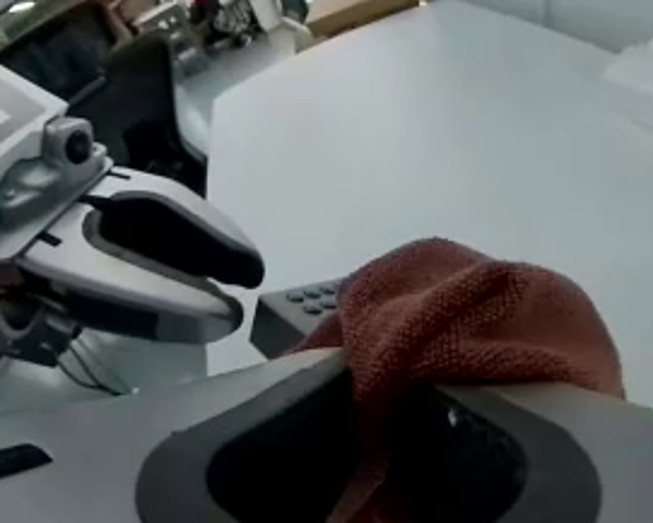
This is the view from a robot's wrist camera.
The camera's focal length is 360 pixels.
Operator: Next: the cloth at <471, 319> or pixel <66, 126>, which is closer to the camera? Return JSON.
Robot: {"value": "cloth at <471, 319>"}
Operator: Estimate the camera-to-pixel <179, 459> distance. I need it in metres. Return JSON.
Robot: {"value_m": 0.06}
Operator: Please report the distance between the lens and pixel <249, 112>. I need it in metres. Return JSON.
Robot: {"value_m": 0.61}
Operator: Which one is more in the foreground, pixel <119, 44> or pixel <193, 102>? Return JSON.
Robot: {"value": "pixel <119, 44>"}
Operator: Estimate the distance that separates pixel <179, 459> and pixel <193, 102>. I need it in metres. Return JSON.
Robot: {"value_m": 3.15}
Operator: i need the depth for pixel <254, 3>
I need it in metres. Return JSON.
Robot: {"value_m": 2.98}
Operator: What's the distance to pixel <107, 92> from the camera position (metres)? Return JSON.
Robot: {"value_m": 0.69}
